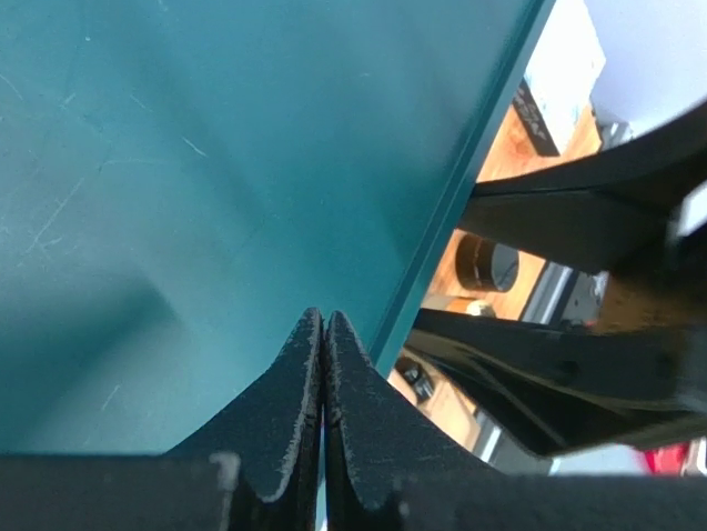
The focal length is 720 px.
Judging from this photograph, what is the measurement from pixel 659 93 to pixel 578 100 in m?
0.156

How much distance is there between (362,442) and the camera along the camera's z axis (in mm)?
83

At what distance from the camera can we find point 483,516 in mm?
33

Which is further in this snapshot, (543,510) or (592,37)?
(592,37)

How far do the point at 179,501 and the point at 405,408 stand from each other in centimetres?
6.5

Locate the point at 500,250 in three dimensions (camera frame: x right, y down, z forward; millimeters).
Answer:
(111, -12, 553)

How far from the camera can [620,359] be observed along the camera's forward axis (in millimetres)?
203

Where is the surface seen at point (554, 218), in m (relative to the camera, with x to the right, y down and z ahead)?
(0.073, -0.017, 0.265)

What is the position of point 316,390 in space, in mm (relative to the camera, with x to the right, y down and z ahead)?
(-5, 18, 105)

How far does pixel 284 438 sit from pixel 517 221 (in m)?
0.205

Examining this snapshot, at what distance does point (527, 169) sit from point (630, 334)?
46.8 cm

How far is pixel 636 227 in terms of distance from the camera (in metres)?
0.253

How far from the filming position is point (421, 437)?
8.7 centimetres

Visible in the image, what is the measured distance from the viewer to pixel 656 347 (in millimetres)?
195

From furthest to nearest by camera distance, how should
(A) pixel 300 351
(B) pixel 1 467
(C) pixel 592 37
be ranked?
(C) pixel 592 37, (A) pixel 300 351, (B) pixel 1 467

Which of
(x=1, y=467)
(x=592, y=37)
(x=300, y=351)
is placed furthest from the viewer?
(x=592, y=37)

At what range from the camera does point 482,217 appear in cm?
27.8

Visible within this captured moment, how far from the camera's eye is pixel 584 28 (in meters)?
0.673

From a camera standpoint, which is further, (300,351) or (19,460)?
(300,351)

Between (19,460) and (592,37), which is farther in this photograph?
(592,37)

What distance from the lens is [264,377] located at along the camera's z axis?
106mm

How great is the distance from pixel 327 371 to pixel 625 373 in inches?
4.63

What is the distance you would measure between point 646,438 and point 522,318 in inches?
17.60
